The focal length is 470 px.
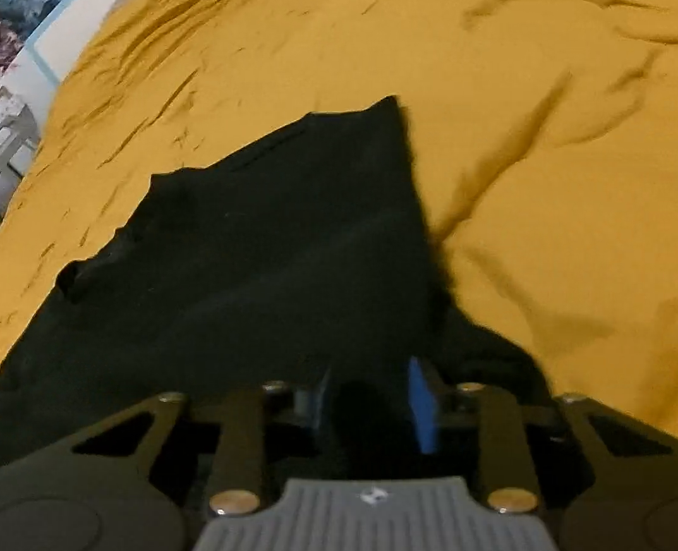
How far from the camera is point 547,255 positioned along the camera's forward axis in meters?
0.162

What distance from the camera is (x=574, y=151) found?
177mm

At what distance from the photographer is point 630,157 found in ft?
0.514

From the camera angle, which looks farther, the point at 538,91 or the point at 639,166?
the point at 538,91

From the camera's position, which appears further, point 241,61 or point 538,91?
point 241,61

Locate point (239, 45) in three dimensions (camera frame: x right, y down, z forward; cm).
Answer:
(-18.1, -39.8, 75.3)

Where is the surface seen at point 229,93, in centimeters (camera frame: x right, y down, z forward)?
(-13.5, -21.7, 53.7)

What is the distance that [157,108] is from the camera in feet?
2.692

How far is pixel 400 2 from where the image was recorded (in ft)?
1.328

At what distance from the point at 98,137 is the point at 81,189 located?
286mm

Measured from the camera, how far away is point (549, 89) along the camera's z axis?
0.672 ft

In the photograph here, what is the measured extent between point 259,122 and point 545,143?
0.273 metres

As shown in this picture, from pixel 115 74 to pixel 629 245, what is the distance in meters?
1.421

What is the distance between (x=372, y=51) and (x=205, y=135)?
20.9 centimetres

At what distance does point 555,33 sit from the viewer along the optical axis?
0.768 feet

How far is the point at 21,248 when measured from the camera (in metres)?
0.806

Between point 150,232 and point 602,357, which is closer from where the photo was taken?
point 602,357

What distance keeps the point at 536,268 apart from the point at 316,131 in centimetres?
19.7

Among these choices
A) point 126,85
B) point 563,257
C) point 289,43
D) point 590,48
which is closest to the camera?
point 563,257

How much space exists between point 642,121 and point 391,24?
277mm

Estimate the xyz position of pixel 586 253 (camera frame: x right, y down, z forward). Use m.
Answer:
(0.086, -0.007, 0.150)

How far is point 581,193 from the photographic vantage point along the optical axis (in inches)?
6.44

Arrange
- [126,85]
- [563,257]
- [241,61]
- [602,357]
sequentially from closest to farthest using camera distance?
[602,357] < [563,257] < [241,61] < [126,85]
